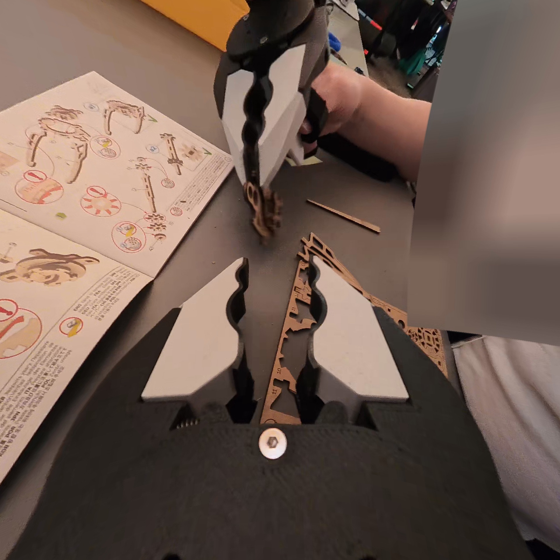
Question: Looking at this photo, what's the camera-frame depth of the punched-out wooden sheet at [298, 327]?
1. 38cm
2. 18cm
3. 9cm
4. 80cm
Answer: 2. 18cm

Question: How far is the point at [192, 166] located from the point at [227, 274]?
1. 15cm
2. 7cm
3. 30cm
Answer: 1. 15cm

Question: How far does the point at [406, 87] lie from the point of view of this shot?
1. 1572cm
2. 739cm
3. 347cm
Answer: 3. 347cm

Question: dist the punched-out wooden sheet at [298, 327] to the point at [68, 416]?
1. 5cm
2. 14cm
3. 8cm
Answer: 2. 14cm

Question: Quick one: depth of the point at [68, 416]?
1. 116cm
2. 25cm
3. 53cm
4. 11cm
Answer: 4. 11cm

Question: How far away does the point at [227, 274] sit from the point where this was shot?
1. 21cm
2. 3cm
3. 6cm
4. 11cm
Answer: 4. 11cm

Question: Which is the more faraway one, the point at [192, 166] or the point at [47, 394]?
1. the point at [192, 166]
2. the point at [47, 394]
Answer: 1. the point at [192, 166]

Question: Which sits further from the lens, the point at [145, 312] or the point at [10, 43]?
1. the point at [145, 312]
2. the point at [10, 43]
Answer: 2. the point at [10, 43]

